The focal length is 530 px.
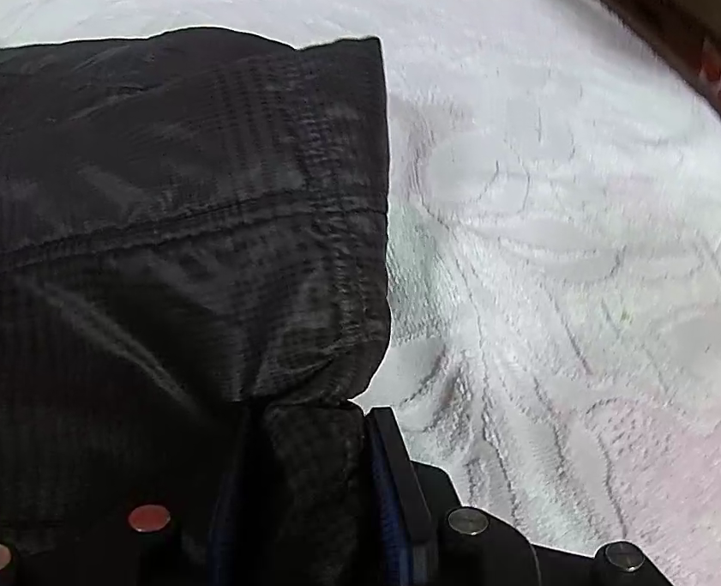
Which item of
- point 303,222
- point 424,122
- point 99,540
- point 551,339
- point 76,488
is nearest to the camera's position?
point 99,540

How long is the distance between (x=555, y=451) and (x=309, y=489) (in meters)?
0.095

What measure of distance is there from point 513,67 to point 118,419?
285 mm

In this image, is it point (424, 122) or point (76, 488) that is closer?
point (76, 488)

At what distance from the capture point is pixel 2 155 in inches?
5.94

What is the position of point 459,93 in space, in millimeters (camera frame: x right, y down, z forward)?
(54, -105, 262)

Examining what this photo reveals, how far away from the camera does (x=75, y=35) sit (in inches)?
10.22

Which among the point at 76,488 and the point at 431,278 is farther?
the point at 431,278

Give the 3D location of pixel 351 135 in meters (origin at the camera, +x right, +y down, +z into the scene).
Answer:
(-0.002, -0.049, 0.161)

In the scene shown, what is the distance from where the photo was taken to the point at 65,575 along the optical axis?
2.42 inches

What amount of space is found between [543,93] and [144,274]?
9.68 inches

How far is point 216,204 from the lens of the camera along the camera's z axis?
142 millimetres

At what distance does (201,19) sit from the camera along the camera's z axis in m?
0.279

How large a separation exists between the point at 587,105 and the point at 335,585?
0.288 m

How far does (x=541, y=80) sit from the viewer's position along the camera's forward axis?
11.25 inches

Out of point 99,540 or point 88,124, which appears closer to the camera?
point 99,540

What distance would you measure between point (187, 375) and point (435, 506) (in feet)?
0.214

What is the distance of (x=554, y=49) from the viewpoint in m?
0.316

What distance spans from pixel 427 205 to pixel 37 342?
15.3 centimetres

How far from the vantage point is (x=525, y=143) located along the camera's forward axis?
24.6 cm

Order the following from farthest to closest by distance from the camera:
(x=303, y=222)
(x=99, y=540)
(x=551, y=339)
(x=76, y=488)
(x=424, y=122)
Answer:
(x=424, y=122)
(x=551, y=339)
(x=303, y=222)
(x=76, y=488)
(x=99, y=540)

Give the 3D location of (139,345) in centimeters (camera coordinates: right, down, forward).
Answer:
(-5.3, 1.3, 11.8)

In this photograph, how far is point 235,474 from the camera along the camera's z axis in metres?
0.089
